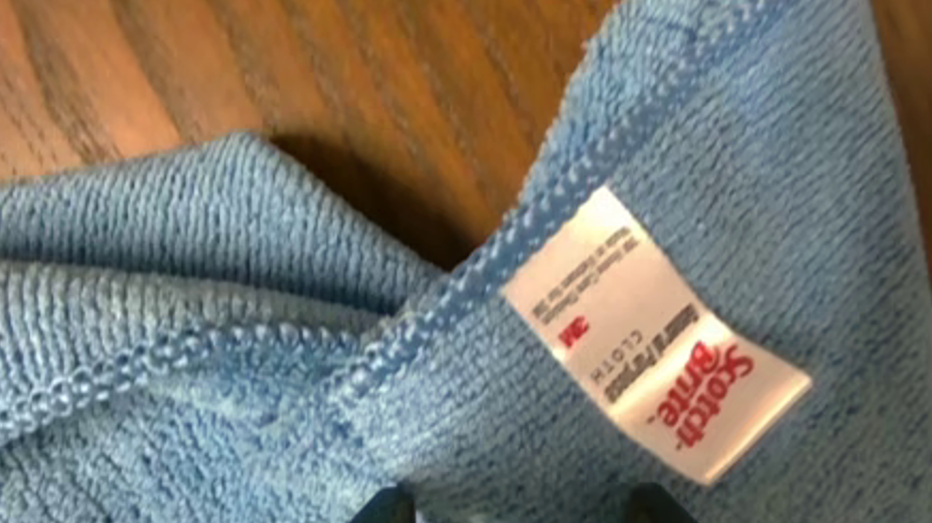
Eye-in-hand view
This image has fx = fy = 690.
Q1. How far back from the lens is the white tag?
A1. Approximately 10.6 centimetres.

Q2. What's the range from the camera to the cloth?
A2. I'd say 11.6 centimetres.

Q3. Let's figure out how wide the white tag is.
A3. That'd be about 2.2 centimetres.

